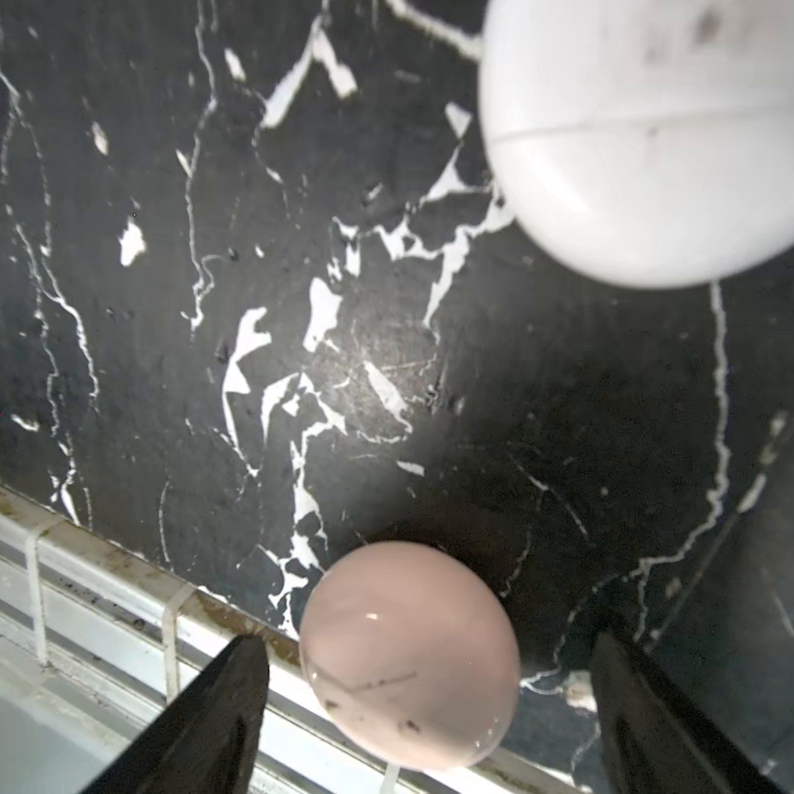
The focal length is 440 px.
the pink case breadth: 4.7 cm.
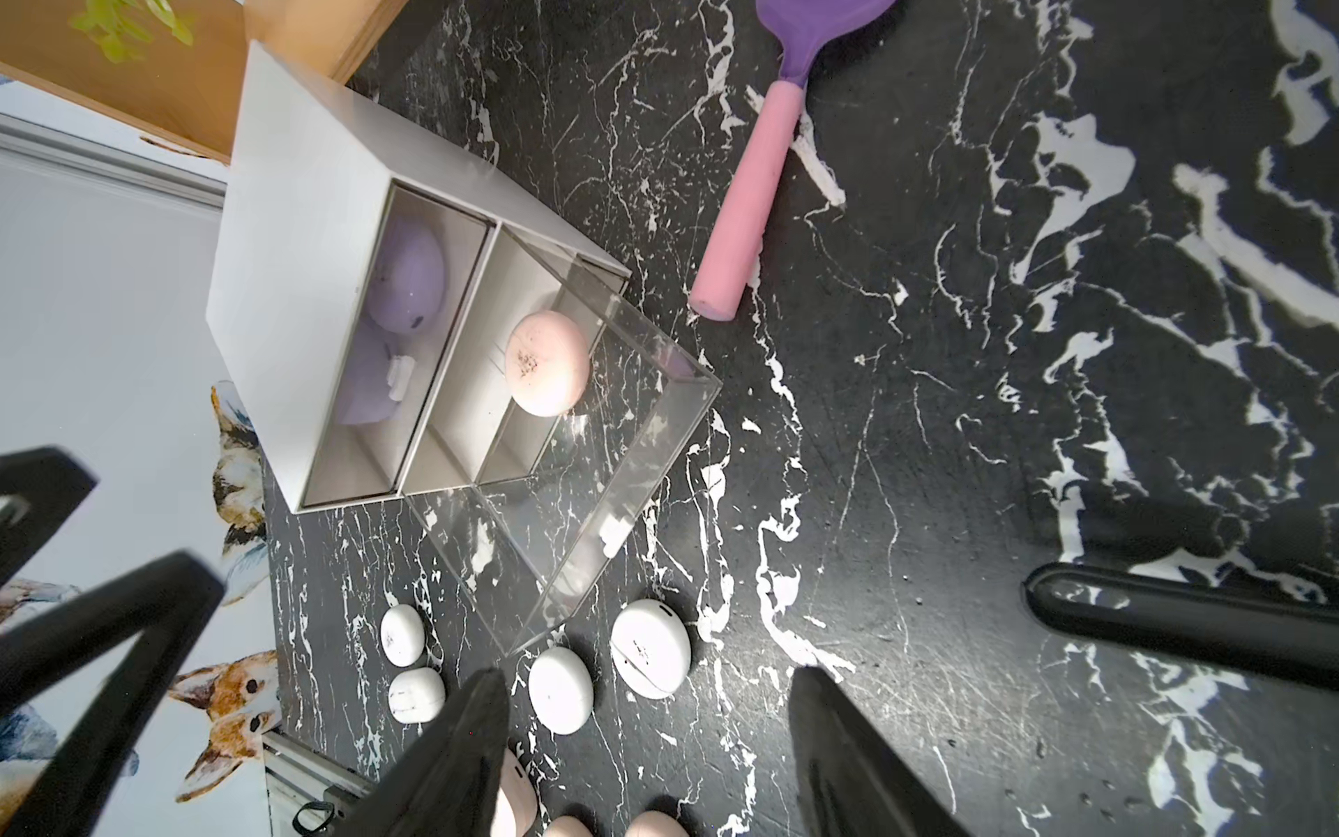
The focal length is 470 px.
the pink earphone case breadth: 4.2 cm.
